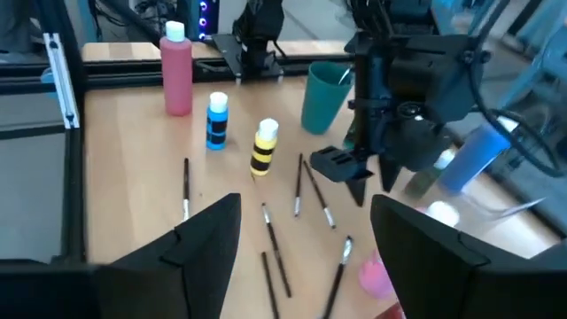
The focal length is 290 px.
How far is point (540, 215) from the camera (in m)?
0.54
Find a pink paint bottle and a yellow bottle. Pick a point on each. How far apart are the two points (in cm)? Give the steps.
Pink paint bottle: at (175, 49), depth ≈ 45.2 cm
Yellow bottle: at (267, 136), depth ≈ 42.1 cm
Gap in the image plane ≈ 20.2 cm
Depth gap = 45.2 - 42.1 = 3.1 cm
Total distance = √(gap in the image plane² + depth gap²) = √(20.2² + 3.1²) = 20.4 cm
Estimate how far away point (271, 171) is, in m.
0.49
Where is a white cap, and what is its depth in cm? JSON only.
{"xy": [174, 27], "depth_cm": 44.5}
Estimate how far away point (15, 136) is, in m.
1.42
